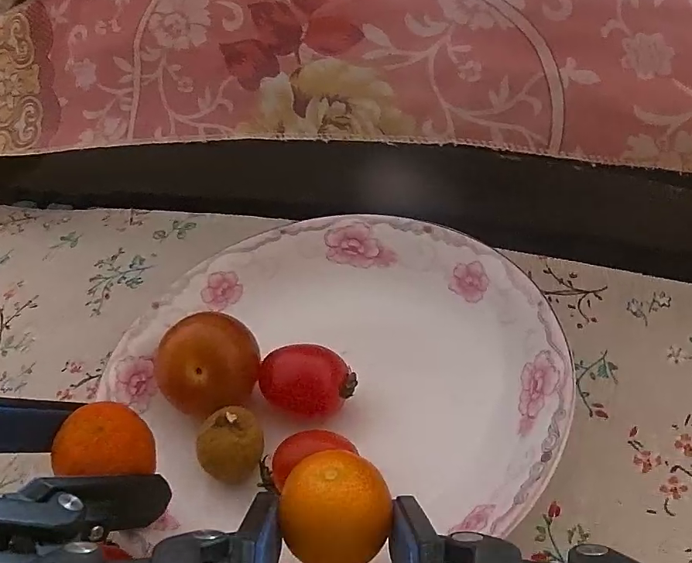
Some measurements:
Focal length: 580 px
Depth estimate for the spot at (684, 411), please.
The distance from the camera to the spot at (684, 411) comes out to 199mm.
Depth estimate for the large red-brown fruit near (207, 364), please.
The distance from the camera to the large red-brown fruit near (207, 364) comes out to 206mm.
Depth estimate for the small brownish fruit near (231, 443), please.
The distance from the camera to the small brownish fruit near (231, 443) comes out to 193mm.
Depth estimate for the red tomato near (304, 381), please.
The distance from the camera to the red tomato near (304, 381) comes out to 207mm.
